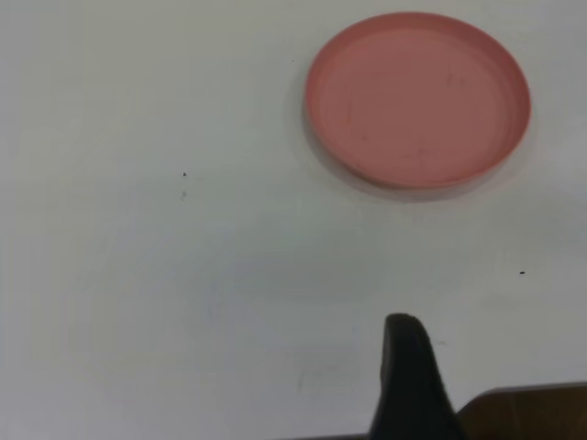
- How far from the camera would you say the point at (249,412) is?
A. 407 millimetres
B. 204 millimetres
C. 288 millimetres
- A
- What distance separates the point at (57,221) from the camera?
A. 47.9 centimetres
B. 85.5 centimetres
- A
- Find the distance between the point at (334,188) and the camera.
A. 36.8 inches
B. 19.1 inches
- B
